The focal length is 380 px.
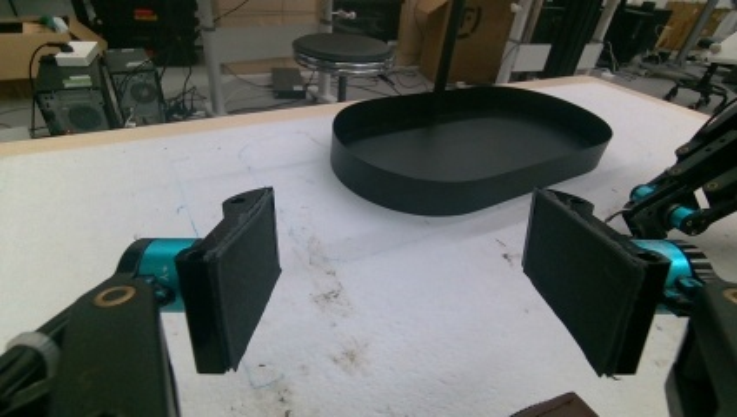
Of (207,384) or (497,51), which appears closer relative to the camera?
(207,384)

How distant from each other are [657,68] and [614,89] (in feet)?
11.636

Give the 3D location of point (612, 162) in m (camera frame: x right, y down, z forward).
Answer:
(0.248, -0.047, 0.381)

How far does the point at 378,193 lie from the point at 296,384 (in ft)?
0.479

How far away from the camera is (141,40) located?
2.224m

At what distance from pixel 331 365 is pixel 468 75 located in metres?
2.708

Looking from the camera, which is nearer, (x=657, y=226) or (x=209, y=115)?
(x=657, y=226)

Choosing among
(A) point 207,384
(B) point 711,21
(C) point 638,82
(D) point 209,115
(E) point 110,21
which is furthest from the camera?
(B) point 711,21

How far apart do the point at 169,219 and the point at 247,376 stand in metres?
0.129

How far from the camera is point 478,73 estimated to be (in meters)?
2.562

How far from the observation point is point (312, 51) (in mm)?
1080

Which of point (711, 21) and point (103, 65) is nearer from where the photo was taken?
point (103, 65)

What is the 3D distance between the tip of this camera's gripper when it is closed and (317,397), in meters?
0.094

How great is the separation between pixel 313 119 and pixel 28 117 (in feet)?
5.867

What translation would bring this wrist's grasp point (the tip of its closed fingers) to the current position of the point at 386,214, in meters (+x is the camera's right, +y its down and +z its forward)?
(0.003, -0.003, 0.159)

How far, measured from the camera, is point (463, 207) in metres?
0.276

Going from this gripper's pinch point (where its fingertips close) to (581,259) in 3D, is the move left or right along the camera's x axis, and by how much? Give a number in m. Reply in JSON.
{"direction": "right", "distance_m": 0.037}

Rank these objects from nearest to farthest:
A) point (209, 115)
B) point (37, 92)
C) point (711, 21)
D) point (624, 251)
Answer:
point (624, 251), point (37, 92), point (209, 115), point (711, 21)

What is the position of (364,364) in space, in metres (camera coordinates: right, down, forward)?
(-0.002, 0.073, 0.177)

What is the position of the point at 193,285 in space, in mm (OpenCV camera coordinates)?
(-33, 14, 70)

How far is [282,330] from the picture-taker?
0.613 feet

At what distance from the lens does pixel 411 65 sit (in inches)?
113.88

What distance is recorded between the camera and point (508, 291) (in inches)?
8.77

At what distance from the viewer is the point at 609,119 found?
488mm

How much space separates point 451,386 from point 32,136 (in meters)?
1.807

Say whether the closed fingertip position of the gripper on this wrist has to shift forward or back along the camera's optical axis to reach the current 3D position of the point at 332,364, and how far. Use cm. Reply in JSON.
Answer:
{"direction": "forward", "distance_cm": 6.2}

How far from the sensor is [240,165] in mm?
307
